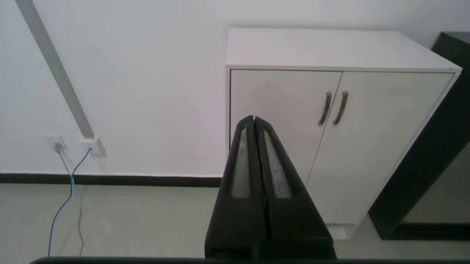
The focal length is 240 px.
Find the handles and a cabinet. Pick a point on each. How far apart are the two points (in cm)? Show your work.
Handles: pixel (327, 108), depth ≈ 58.5 cm
Cabinet: pixel (279, 110), depth ≈ 59.1 cm
Offset across the image ≈ 11.5 cm
Depth offset = 59.1 − 58.5 = 0.6 cm
Straight-line distance = √(offset across the image² + depth offset²) = √(11.5² + 0.6²) = 11.5 cm
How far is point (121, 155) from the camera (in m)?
1.110
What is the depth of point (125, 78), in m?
0.853
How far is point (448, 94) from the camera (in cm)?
71.3
